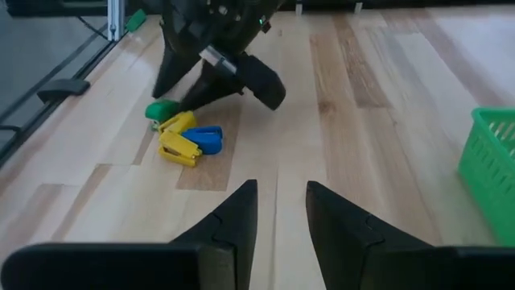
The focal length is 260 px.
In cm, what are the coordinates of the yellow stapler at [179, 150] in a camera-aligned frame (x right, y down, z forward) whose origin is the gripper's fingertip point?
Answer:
(-8.3, -1.5, 13.3)
